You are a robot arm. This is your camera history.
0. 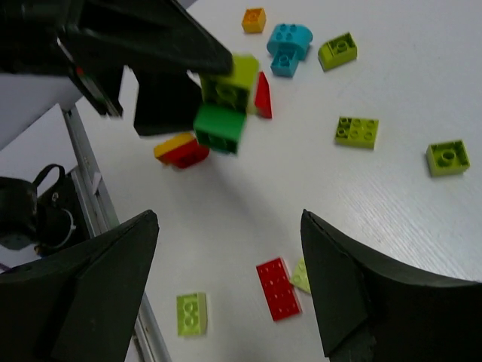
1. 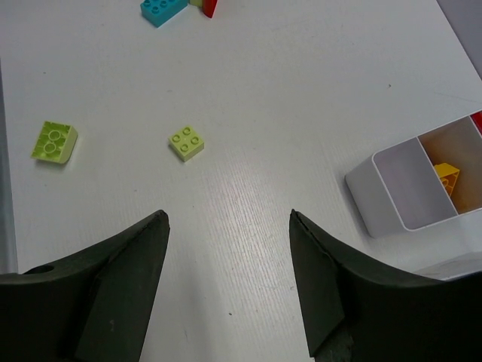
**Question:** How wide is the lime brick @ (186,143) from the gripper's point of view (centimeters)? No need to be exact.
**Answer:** The lime brick @ (186,143): about 4 centimetres.

